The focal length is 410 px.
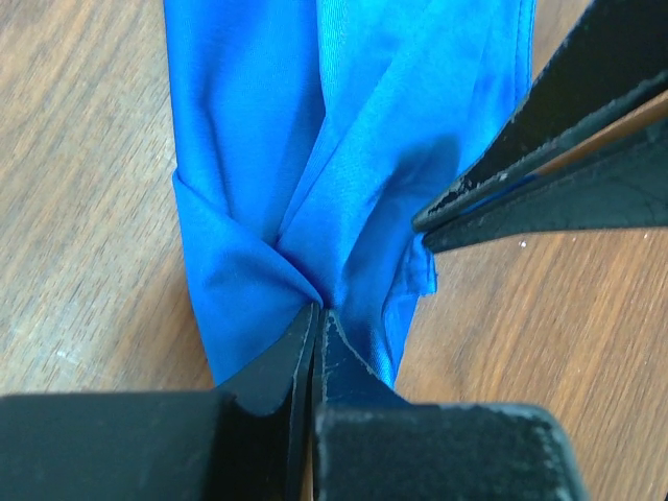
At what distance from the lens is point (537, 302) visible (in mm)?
189

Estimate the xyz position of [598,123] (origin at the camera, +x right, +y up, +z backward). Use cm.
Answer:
(4.3, 2.2, -6.7)

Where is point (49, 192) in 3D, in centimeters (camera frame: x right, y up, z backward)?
(-9.4, 2.0, -13.0)

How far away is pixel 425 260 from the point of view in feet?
0.492

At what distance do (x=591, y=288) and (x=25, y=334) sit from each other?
0.774ft

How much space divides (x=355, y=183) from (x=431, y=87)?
2.01 inches

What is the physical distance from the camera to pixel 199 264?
0.137m

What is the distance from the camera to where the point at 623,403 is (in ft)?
0.686

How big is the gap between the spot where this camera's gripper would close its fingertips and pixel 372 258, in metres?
0.030

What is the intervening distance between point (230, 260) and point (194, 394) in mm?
105

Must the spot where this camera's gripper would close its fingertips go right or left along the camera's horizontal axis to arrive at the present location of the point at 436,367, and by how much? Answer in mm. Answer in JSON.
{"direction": "right", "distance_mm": 49}

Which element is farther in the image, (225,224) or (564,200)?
(225,224)

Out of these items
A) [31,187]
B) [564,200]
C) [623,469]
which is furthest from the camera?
[623,469]

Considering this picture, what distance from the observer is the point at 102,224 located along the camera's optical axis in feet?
0.441

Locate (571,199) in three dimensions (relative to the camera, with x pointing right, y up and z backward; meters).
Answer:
(0.045, 0.010, -0.078)

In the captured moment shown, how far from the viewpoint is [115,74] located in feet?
0.439

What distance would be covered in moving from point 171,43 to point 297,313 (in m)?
0.101

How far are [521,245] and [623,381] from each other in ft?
0.319

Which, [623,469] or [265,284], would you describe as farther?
[623,469]

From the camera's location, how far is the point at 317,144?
14.7cm

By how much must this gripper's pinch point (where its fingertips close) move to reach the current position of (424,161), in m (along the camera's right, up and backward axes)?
(0.040, 0.060, -0.009)

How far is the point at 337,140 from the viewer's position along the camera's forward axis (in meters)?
0.148

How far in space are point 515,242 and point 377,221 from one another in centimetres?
7.4

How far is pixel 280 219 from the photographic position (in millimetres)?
146

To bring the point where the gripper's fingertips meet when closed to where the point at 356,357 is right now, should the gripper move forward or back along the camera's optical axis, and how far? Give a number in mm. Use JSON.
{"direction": "back", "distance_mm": 50}

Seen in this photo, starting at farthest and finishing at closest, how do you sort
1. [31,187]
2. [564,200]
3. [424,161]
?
[424,161]
[31,187]
[564,200]
